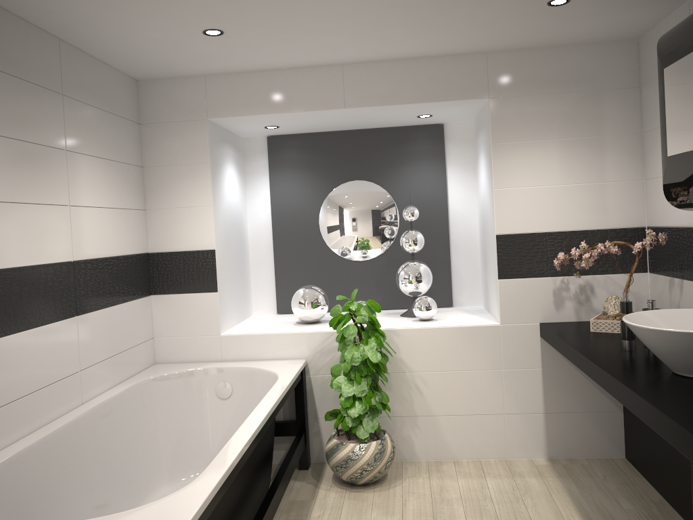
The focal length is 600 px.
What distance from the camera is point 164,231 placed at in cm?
391

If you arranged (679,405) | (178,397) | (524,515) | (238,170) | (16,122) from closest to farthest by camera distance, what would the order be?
(679,405) < (16,122) < (524,515) < (178,397) < (238,170)

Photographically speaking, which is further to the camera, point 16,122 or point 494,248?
point 494,248

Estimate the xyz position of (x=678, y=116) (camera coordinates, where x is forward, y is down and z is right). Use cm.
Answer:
(258, -53, 143)

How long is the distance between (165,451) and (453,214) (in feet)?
8.48

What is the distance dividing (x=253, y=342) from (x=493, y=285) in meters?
1.61

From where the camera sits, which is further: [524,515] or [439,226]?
[439,226]

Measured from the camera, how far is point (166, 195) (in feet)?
12.8

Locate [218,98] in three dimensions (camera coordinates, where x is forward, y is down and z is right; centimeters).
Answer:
(385, -91, -82)

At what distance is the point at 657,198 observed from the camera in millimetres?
3451

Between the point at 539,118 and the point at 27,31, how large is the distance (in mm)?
2807

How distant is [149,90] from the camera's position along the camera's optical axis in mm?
3897

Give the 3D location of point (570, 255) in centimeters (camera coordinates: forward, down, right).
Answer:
(367, 9, 137)

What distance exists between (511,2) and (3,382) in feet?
9.26

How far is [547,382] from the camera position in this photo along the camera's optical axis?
12.2ft

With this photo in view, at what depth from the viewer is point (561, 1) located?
2880 millimetres

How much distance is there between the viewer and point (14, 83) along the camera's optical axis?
104 inches

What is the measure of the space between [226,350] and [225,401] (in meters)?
0.34

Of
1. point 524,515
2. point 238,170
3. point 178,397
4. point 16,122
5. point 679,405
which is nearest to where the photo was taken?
point 679,405

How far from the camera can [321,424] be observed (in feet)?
12.6

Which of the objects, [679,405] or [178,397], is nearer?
[679,405]

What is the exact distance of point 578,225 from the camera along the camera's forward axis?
3.66 meters

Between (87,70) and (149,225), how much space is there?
106cm
